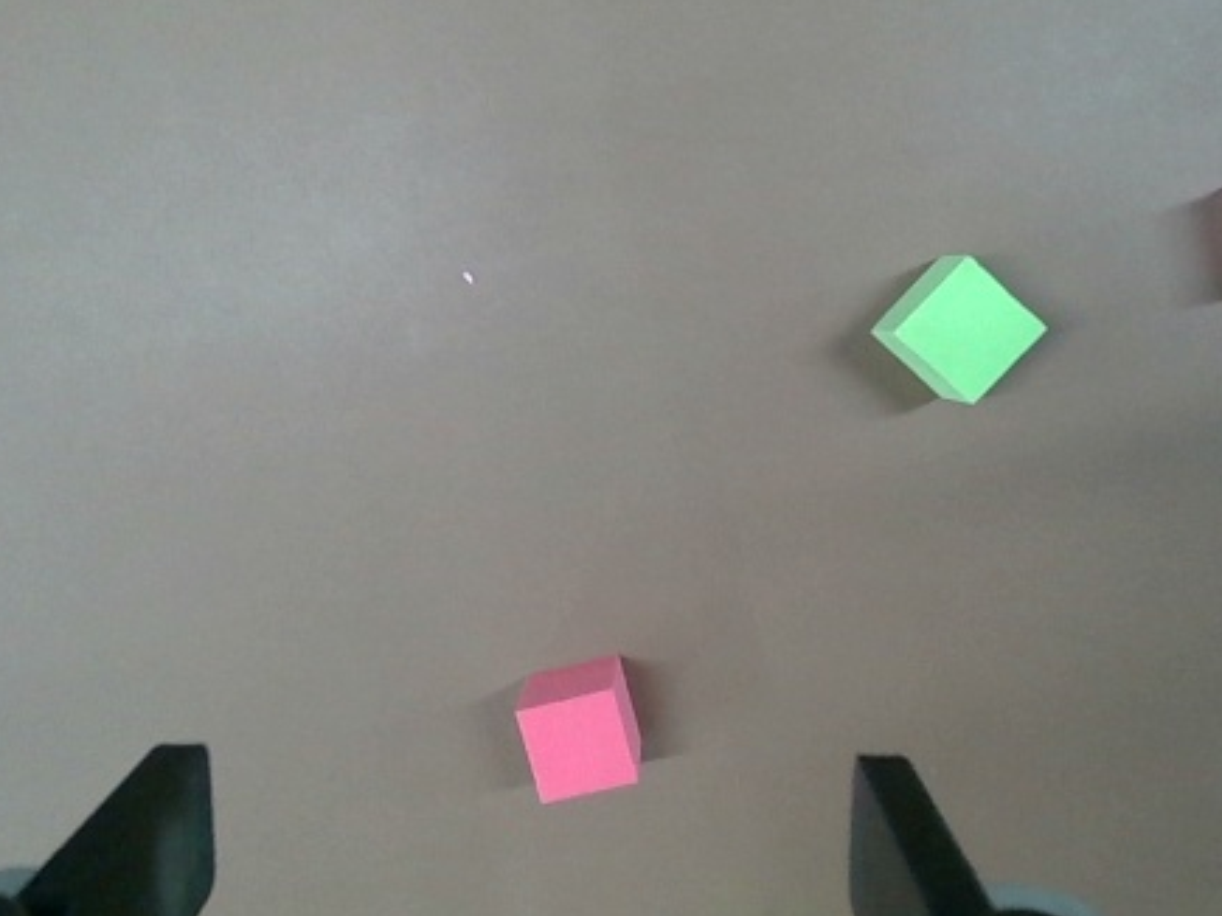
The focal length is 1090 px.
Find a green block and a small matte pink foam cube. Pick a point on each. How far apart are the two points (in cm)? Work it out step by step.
Green block: at (959, 330), depth: about 59.7 cm
Small matte pink foam cube: at (577, 717), depth: about 64.1 cm
Gap across the image: about 30.9 cm
Depth gap = 64.1 - 59.7 = 4.4 cm
Total distance = sqrt(gap across the image^2 + depth gap^2) = sqrt(30.9^2 + 4.4^2) = 31.2 cm
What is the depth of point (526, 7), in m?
0.64
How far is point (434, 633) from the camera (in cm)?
69.5
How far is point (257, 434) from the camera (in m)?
0.68
